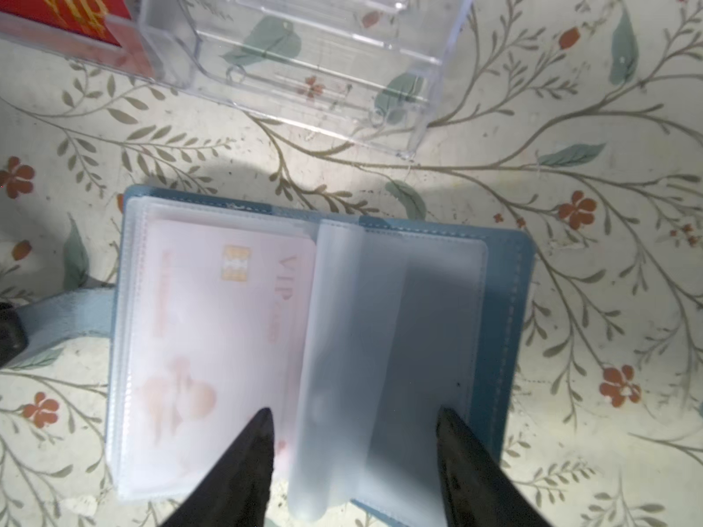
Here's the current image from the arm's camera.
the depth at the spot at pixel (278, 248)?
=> about 0.107 metres
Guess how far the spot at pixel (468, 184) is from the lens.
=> about 0.127 metres
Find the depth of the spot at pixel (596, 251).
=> about 0.127 metres
